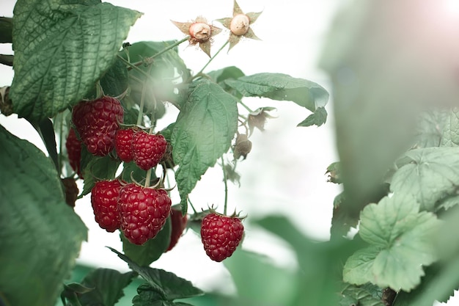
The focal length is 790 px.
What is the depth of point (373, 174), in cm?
15.0
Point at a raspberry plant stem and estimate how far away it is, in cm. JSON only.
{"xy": [225, 187], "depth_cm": 35.0}
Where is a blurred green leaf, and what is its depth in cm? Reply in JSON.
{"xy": [202, 133], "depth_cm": 30.6}
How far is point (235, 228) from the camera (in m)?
0.330
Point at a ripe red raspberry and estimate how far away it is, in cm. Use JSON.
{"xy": [142, 212], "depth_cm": 30.6}
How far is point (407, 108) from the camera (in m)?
0.149
